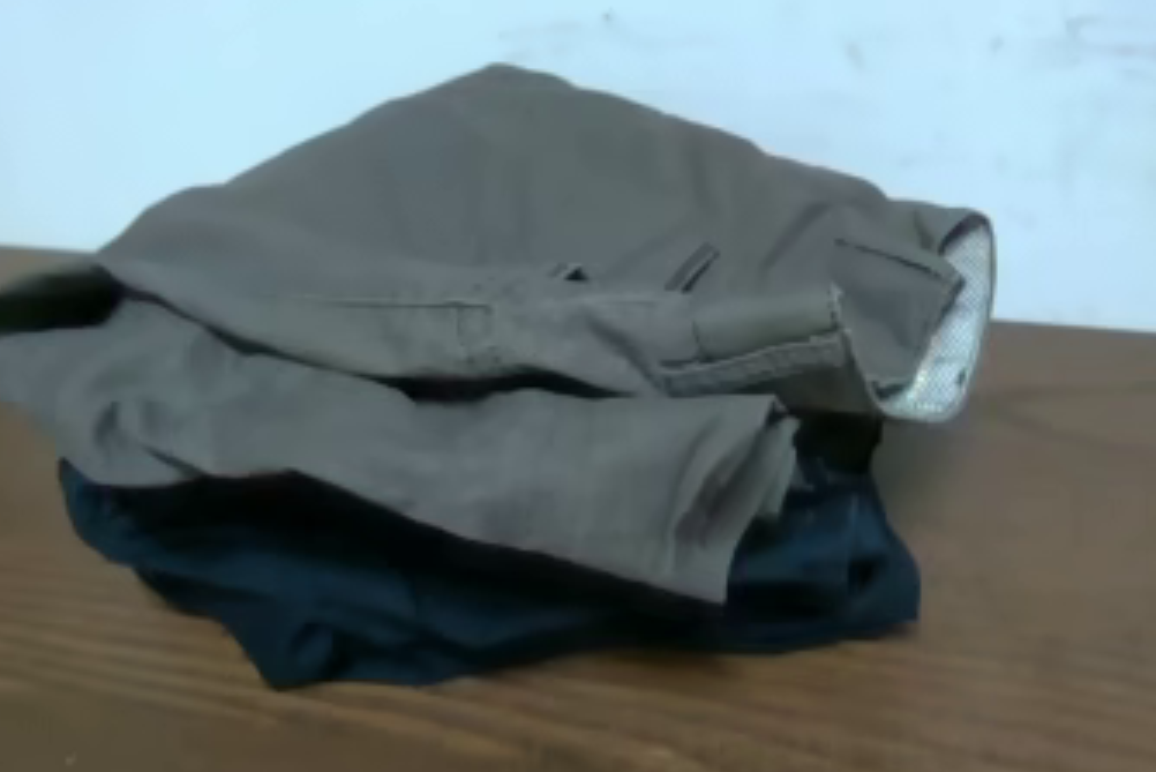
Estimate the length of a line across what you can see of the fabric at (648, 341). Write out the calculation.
Physical size ≈ 28.9 cm
Edge pixels: (115, 239), (961, 402)
Size in the image = √((961 - 115)² + (402 - 239)²) = 862 px
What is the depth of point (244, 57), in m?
0.597
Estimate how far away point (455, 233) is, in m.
0.425
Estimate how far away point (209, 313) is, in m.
0.308
